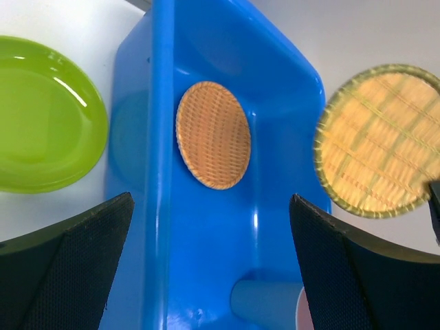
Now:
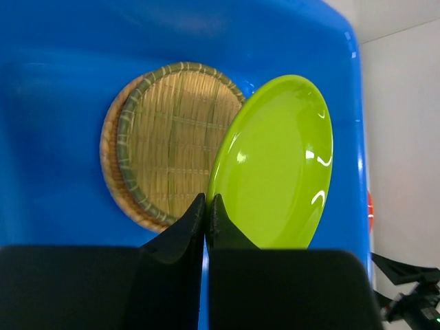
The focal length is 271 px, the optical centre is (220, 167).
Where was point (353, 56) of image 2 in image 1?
[321, 94]
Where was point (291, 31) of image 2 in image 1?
[286, 71]
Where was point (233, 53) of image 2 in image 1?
[248, 80]
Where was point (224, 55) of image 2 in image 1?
[243, 80]
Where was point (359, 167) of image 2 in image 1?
hidden
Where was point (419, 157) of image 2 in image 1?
hidden
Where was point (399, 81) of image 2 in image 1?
hidden
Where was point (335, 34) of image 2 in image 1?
[311, 79]
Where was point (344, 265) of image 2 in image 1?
on the gripper
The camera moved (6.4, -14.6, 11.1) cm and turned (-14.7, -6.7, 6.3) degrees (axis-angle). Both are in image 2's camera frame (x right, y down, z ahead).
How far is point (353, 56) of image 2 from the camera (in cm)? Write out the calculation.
In image 1: (321, 94)
Lens distortion: small
With the camera's turn undone = (321, 94) rotated by (14.7, 6.7, -6.3) degrees = (360, -10)
Parallax in y = -10 - 56 = -66 px
Pixels from centre = -10 - 167 = -177 px
Depth = (focal length * move down - pixels from centre * move ahead) / parallax = (271 * (-14.6) - (-177) * 11.1) / (-66) = (-3956.6 - (-1964.7)) / (-66) = -1991.9 / (-66) = 30.2 cm
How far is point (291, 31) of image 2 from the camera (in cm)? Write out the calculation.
In image 1: (286, 71)
Lens distortion: small
With the camera's turn undone = (286, 71) rotated by (14.7, 6.7, -6.3) degrees = (316, -33)
Parallax in y = -33 - 31 = -64 px
Pixels from centre = -33 - 167 = -200 px
Depth = (focal length * move down - pixels from centre * move ahead) / parallax = (271 * (-14.6) - (-200) * 11.1) / (-64) = (-3956.6 - (-2220)) / (-64) = -1736.6 / (-64) = 27.1 cm
